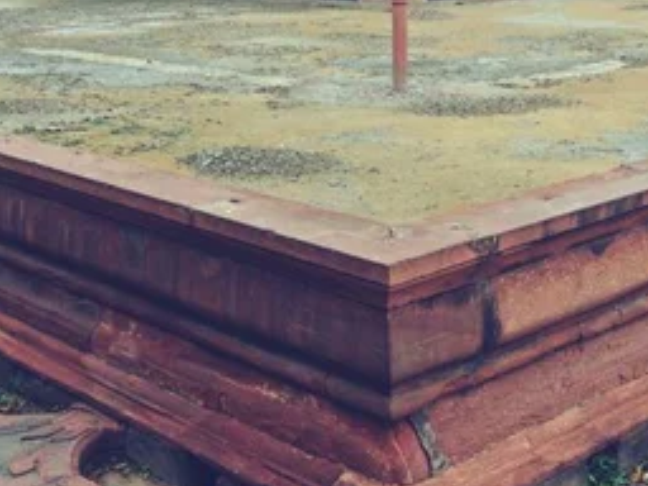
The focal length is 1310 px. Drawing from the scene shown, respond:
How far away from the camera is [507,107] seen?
7767mm

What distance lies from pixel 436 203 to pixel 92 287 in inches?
60.6

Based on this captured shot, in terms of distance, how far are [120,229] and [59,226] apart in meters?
0.49

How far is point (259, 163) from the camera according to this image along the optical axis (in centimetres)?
619

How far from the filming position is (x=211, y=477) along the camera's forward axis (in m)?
5.10

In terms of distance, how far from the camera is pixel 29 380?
612 centimetres

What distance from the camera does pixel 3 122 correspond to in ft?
24.0

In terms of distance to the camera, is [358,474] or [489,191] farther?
[489,191]

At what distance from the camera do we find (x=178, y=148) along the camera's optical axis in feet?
21.7

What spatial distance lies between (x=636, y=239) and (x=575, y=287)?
1.41 ft

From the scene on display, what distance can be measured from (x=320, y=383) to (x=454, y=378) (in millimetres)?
463

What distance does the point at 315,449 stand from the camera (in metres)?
4.64

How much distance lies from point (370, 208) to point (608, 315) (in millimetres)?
1031

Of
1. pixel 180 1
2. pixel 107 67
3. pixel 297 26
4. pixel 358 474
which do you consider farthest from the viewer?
pixel 180 1

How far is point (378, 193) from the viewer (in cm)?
549

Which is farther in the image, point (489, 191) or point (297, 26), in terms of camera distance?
point (297, 26)

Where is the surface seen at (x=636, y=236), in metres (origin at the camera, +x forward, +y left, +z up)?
(5.19, -1.25, 0.02)

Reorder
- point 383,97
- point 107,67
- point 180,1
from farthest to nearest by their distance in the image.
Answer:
point 180,1 → point 107,67 → point 383,97

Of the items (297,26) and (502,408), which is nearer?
(502,408)

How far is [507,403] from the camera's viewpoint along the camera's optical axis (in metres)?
4.79

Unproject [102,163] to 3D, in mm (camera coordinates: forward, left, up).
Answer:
(5794, 965, 351)

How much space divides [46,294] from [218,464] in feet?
5.09

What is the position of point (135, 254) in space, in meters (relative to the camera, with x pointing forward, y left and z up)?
(5.41, 0.76, -0.04)
